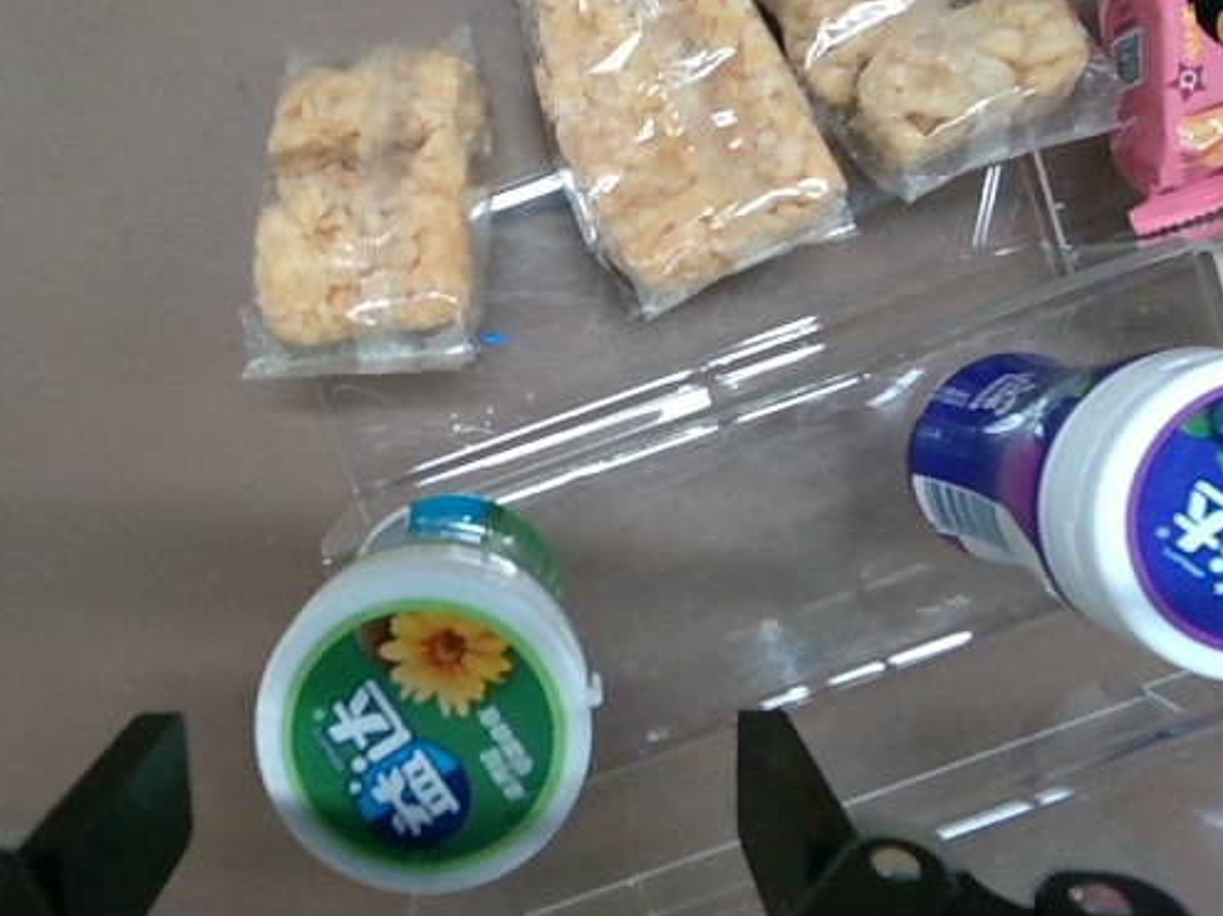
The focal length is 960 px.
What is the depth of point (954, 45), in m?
0.266
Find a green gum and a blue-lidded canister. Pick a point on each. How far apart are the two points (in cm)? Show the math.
Green gum: pixel (429, 719), depth ≈ 15.3 cm
Blue-lidded canister: pixel (1135, 506), depth ≈ 15.3 cm
Difference in the image plane ≈ 11.9 cm
Depth difference = 15.3 - 15.3 = 0.0 cm
Distance = sqrt(difference in the image plane^2 + depth difference^2) = sqrt(11.9^2 + 0.0^2) = 11.9 cm
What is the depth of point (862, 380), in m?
0.322
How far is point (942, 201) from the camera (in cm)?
31.8
